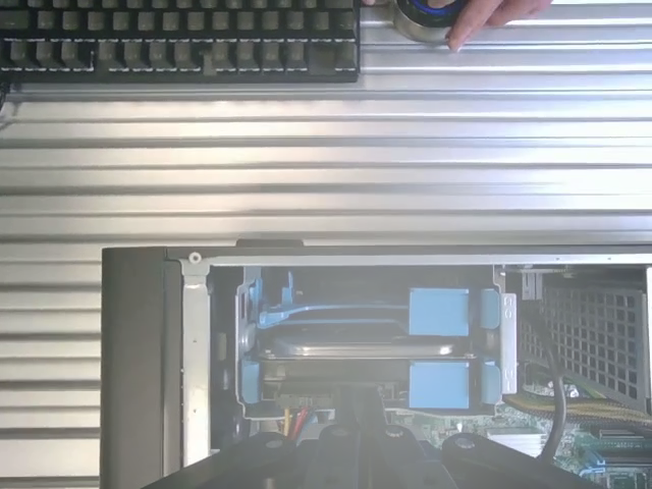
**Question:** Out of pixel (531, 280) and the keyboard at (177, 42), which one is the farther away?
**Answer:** The keyboard at (177, 42)

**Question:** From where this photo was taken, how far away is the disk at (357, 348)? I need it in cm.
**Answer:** 18.5 centimetres

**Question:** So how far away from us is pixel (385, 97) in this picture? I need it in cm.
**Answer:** 34.4 centimetres

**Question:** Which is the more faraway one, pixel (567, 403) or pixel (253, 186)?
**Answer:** Pixel (253, 186)

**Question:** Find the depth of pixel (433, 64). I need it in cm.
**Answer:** 34.5 centimetres

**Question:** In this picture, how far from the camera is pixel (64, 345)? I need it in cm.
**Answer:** 33.7 centimetres

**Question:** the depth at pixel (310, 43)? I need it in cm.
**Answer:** 31.6 centimetres

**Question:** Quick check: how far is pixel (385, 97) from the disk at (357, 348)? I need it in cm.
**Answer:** 24.0 centimetres

